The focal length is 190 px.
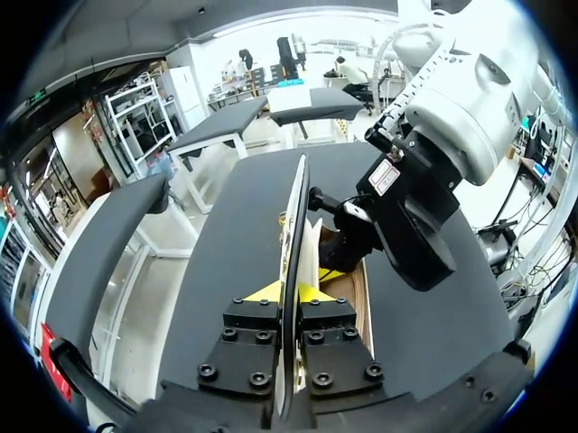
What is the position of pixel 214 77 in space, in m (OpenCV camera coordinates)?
(-1.973, -3.669, 3.834)

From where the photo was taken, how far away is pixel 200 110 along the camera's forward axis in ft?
13.149

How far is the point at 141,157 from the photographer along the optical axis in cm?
239.1

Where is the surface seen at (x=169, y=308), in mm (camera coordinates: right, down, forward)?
(-919, 726, 1132)

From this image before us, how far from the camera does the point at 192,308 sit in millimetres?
326

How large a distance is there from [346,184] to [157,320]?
5.189 ft

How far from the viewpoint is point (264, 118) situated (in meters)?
4.321

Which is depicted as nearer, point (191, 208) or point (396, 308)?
point (396, 308)

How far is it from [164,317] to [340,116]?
2042mm

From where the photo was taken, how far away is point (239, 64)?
3.628m

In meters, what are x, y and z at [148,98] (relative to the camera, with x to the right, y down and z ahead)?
(-2.713, -2.251, 2.430)

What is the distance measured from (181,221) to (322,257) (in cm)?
129.0

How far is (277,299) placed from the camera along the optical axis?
0.092 metres

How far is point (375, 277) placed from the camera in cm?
31.3

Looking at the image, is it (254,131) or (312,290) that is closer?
(312,290)

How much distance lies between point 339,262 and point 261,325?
14.2 cm

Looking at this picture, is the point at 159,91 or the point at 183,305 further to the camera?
the point at 159,91

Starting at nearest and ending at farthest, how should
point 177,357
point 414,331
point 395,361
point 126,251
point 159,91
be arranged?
1. point 395,361
2. point 414,331
3. point 177,357
4. point 126,251
5. point 159,91

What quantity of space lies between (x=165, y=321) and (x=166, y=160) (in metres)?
2.742

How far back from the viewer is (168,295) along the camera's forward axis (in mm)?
1222

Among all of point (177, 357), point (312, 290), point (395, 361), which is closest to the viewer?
point (312, 290)

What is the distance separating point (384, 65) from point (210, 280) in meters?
4.691

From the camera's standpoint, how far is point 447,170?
0.330 feet
